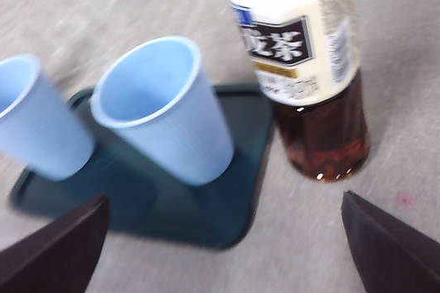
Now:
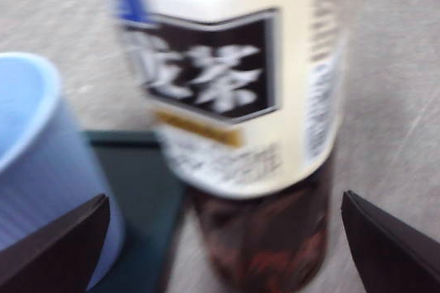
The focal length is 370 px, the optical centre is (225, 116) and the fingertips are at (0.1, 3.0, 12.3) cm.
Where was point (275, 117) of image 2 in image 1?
[312, 62]
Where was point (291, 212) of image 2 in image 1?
[332, 118]
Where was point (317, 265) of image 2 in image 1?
[360, 163]
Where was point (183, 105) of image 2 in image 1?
[268, 59]
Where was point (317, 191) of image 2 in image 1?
[346, 108]
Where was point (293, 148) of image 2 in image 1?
[324, 78]
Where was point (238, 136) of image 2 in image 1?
[294, 72]
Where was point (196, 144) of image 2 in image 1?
[275, 79]
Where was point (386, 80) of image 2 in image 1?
[430, 33]
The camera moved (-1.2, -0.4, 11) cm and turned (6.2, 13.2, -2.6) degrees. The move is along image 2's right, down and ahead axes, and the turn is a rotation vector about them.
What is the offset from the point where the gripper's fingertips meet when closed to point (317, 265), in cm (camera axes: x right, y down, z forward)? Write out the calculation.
Match in image 1: (360, 163)
Lens distortion: small
Corrected for the turn = (360, 163) rotated by (-6.2, -13.2, 2.6) degrees = (268, 205)
Shift in y = 205 - 265 = -60 px
Pixels from centre = 205 - 116 = 89 px
Depth = (focal length * move down - pixels from centre * move ahead) / shift = (370 * (-0.4) - 89 * 11) / (-60) = (-148 - 979) / (-60) = -1127 / (-60) = 18.8 cm
Right of the camera = (x - centre x) * depth / focal length = (317 - 225) * 18.8 / 370 = 4.7 cm
Down from the camera = (y - centre y) * depth / focal length = (265 - 116) * 18.8 / 370 = 7.6 cm
From the fingertips = (right, down, depth) - fingertips = (4.7, 7.6, 18.8) - (0.1, 3.0, 12.3) = (4.6, 4.6, 6.5) cm
Between the fingers? no
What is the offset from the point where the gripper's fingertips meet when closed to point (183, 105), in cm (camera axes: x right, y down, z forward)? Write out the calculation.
Match in image 1: (268, 59)
Lens distortion: small
Corrected for the turn = (268, 59) rotated by (-6.2, -13.2, 2.6) degrees = (184, 100)
Shift in y = 100 - 105 = -5 px, too small to triangulate
Depth by eye ~ 10.4 cm
Right of the camera = (x - centre x) * depth / focal length = (183 - 225) * 10.4 / 370 = -1.2 cm
Down from the camera = (y - centre y) * depth / focal length = (105 - 116) * 10.4 / 370 = -0.3 cm
From the fingertips = (right, down, depth) - fingertips = (-1.2, -0.3, 10.4) - (0.1, 3.0, 12.3) = (-1.3, -3.3, -1.9) cm
Between the fingers? no
